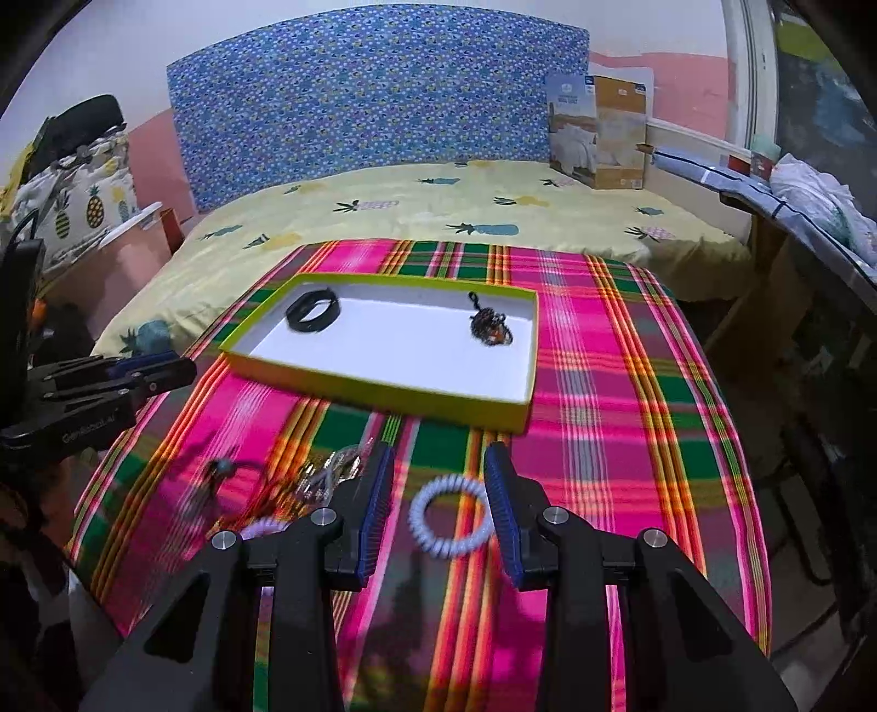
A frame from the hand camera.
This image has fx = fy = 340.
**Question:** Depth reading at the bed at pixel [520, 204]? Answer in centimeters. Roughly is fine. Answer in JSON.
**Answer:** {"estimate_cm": 91}

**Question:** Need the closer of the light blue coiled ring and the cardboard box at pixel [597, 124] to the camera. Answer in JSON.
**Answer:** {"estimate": "light blue coiled ring"}

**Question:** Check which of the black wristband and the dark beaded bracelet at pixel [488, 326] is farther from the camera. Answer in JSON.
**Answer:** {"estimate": "black wristband"}

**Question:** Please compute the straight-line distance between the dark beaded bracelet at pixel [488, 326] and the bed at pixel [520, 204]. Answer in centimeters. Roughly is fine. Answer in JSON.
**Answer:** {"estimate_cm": 78}

